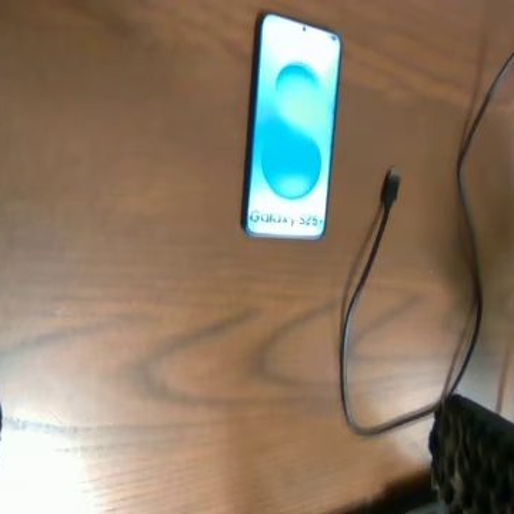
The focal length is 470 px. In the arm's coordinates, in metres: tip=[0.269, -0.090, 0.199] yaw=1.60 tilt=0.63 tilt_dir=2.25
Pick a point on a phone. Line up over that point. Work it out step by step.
Phone: pixel (299, 49)
Spot straight below the gripper: (34, 285)
Gap right in the picture ≈ 0.185 m
Gap up in the picture ≈ 0.166 m
Picture right, in the arm's axes = (cos(yaw), sin(yaw)) = (cos(1.60), sin(1.60)) = (-0.029, 1.000)
Picture up, in the arm's axes = (-sin(yaw), cos(yaw)) = (-1.000, -0.029)
Move = gap right × picture right + gap up × picture up = 0.185 × (-0.029, 1.000) + 0.166 × (-1.000, -0.029) = (-0.171, 0.180) m
Goal = tip + move = (0.269, -0.090) + (-0.171, 0.180) = (0.098, 0.090) m
Length of the move = √((-0.171)² + 0.180²) = 0.248 m
Lined up before moving (within 0.02 m)? 0.248 ≥ 0.02, so no
